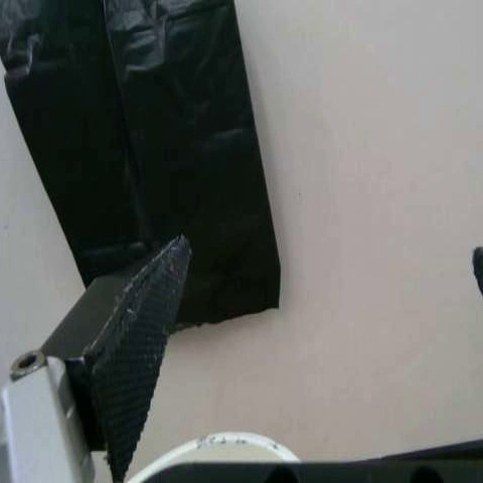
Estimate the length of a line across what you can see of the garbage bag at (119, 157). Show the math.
Real size ≈ 30.9 cm
Endpoints: (39, 172), (256, 134)
Size in pixels = √((256 - 39)² + (172 - 134)²) = 220 px
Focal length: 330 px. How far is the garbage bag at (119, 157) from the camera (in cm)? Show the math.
Distance from the camera = focal length · real size / size in pixels = 330 · 30.9 / 220 = 46.4 cm
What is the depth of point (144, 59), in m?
0.42
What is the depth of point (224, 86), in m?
0.44
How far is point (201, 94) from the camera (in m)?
0.44
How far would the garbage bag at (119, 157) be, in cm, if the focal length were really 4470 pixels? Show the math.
Distance from the camera = focal length · real size / size in pixels = 4470 · 30.9 / 220 = 627.8 cm
